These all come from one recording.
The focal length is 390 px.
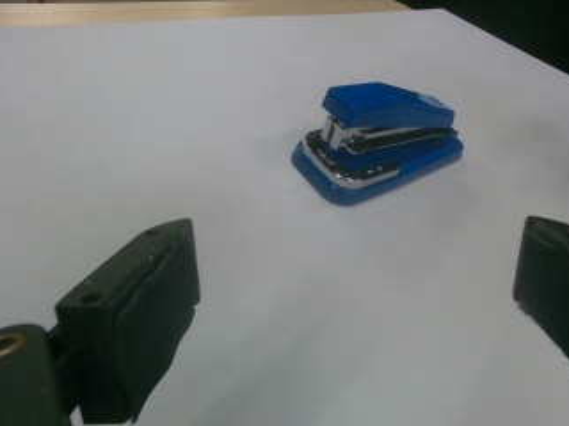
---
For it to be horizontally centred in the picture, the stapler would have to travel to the left.
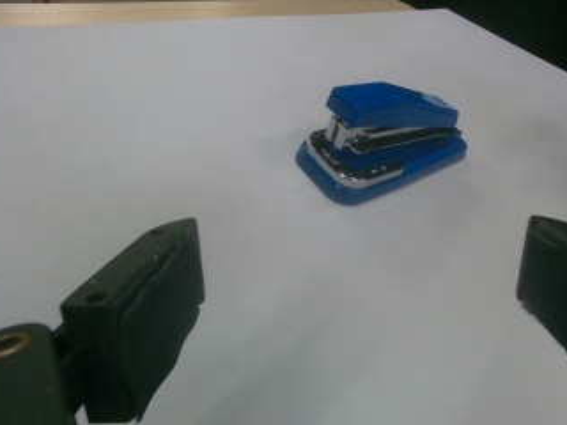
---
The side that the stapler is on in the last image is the right.
